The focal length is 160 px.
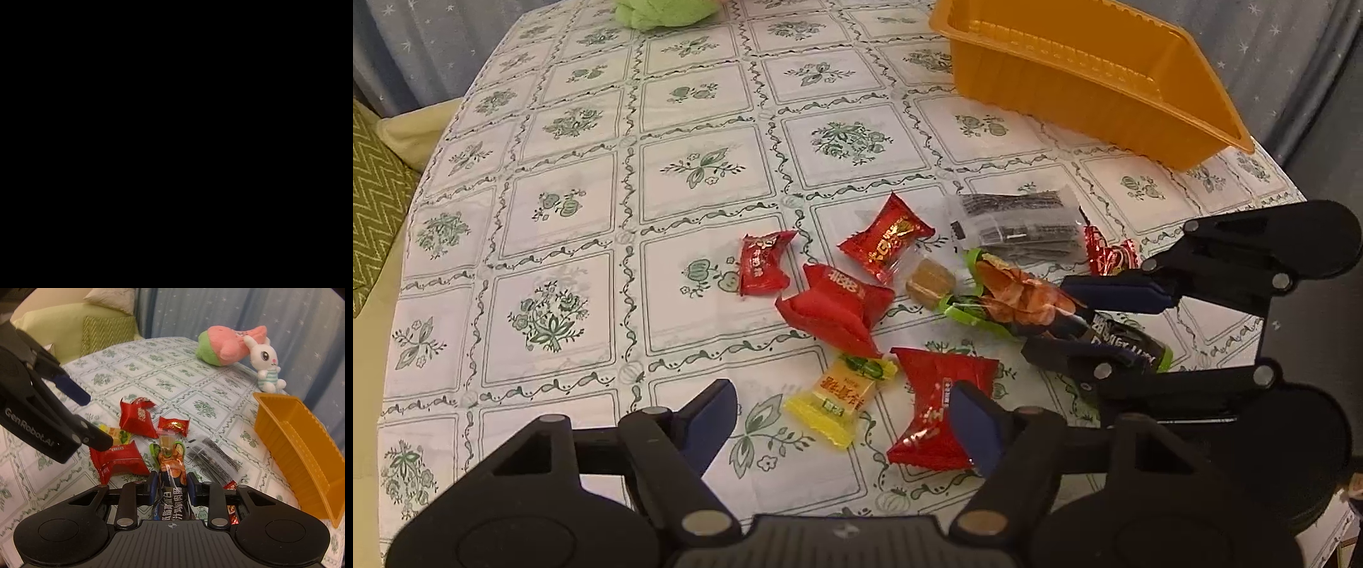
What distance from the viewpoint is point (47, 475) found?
0.490 ft

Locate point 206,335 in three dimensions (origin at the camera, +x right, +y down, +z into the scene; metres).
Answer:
(0.104, -0.307, 0.410)

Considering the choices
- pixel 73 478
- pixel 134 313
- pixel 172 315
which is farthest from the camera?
pixel 134 313

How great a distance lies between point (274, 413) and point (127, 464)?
0.31 metres

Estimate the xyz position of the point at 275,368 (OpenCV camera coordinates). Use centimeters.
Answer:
(31.8, -21.1, 39.1)

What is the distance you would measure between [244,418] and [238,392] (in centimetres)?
10.4

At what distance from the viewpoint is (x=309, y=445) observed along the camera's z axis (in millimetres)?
288

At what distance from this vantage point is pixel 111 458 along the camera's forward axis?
0.15 meters

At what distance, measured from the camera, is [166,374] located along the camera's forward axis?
1.155 feet

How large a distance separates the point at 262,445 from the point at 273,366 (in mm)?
294

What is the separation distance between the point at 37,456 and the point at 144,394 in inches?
8.25

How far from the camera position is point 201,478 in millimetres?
198

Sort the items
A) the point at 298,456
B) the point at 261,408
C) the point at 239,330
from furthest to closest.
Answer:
the point at 239,330 → the point at 261,408 → the point at 298,456

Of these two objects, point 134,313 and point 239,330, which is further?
point 134,313

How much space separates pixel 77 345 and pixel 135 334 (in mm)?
464

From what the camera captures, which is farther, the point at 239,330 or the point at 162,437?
the point at 239,330

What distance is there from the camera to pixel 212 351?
40.6 centimetres

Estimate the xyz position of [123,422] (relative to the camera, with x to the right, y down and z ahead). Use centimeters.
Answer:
(-5.9, -1.7, 19.1)

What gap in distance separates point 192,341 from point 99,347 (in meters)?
0.69

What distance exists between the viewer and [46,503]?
0.13m

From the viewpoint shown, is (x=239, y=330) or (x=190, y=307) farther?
(x=190, y=307)

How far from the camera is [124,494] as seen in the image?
7.9 cm

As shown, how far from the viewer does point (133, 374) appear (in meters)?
0.33
